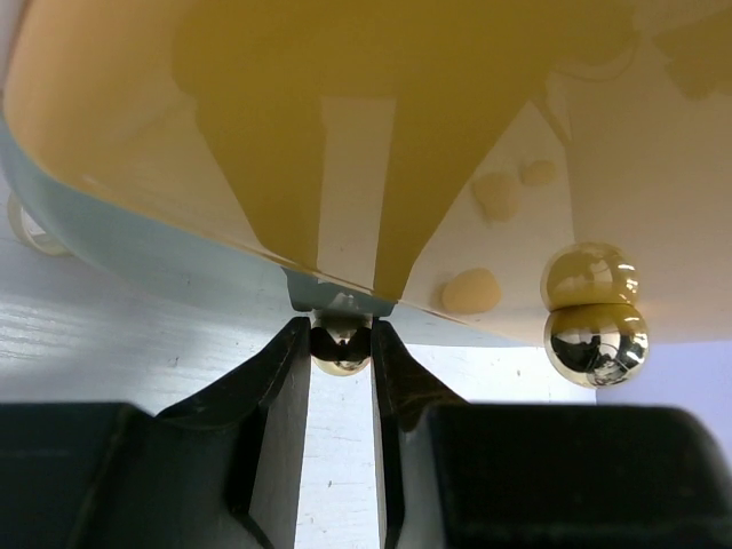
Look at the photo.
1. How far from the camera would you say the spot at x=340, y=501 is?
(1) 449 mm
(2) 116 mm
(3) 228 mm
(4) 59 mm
(3)
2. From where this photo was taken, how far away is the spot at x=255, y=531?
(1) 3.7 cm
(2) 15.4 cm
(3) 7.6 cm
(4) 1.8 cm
(3)
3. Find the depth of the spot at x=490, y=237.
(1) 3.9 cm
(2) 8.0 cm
(2)
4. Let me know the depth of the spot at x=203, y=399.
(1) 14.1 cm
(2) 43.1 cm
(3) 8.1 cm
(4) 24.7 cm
(3)
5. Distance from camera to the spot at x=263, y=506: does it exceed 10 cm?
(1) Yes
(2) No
(2)
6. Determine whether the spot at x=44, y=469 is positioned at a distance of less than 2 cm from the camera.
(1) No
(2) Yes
(1)
